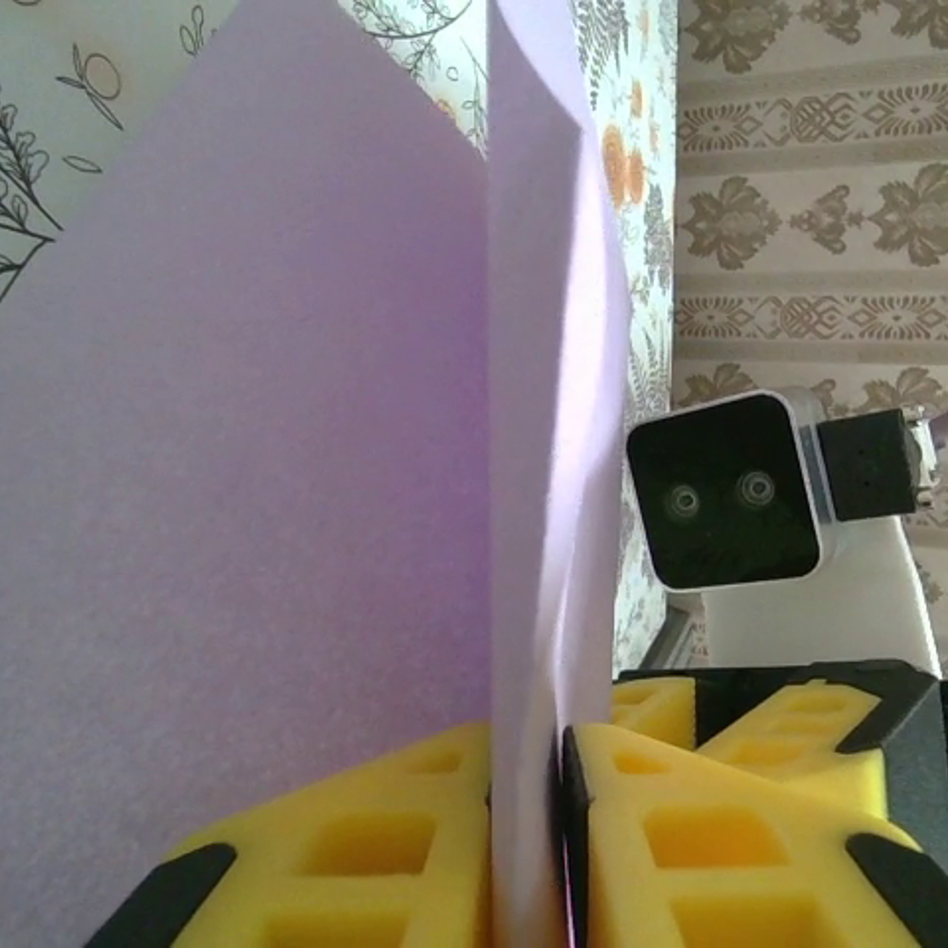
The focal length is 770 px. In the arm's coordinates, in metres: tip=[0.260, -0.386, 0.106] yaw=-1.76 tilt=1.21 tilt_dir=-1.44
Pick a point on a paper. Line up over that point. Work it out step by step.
Paper: at (188, 581)
Spot straight below the gripper: (132, 677)
Gap right in the picture ≈ 0.012 m
Gap up in the picture ≈ 0.012 m
Picture right, in the arm's axes = (cos(yaw), sin(yaw)) = (cos(-1.76), sin(-1.76)) = (-0.188, -0.982)
Picture up, in the arm's axes = (-sin(yaw), cos(yaw)) = (0.982, -0.188)
Move = gap right × picture right + gap up × picture up = 0.012 × (-0.188, -0.982) + 0.012 × (0.982, -0.188) = (0.010, -0.014) m
Goal = tip + move = (0.260, -0.386) + (0.010, -0.014) = (0.270, -0.400) m
Length of the move = √(0.010² + (-0.014)²) = 0.017 m
Lined up before moving (within 0.02 m)? 0.017 < 0.02, so yes
